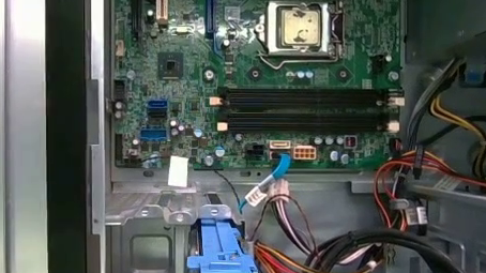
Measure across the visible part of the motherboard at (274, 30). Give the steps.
Actual span ≈ 24.6 cm
Edge pixels: (115, 30), (401, 31)
Span in pixels = √((401 − 115)² + (31 − 30)²) = 286 px
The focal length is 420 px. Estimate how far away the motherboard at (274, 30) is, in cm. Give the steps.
Depth = focal length × actual span / span in pixels = 420 × 24.6 / 286 = 36.1 cm
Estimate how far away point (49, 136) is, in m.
0.203
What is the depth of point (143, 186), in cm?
36.6
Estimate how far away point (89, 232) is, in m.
0.209
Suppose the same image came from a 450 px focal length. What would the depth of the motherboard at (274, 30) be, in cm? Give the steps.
Depth = focal length × actual span / span in pixels = 450 × 24.6 / 286 = 38.7 cm
